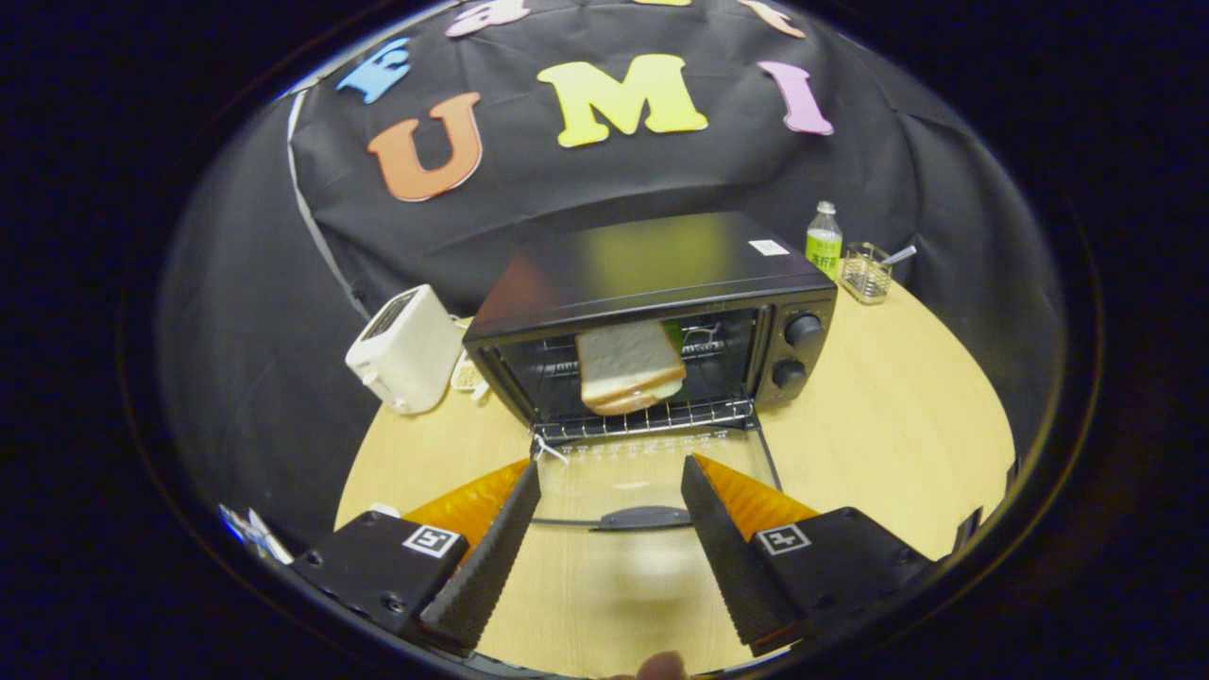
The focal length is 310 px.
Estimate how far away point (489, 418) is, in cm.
43.4
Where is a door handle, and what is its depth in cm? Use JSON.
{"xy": [643, 518], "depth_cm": 26.1}
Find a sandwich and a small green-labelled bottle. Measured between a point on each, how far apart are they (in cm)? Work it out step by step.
Sandwich: at (630, 365), depth ≈ 30.2 cm
Small green-labelled bottle: at (823, 241), depth ≈ 37.9 cm
Gap in the image plane ≈ 39.1 cm
Depth gap = 37.9 - 30.2 = 7.7 cm
Total distance = √(gap in the image plane² + depth gap²) = √(39.1² + 7.7²) = 39.9 cm
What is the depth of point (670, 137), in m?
0.518
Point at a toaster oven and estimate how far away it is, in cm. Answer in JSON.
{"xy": [652, 312], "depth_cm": 22.5}
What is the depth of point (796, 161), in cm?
52.7
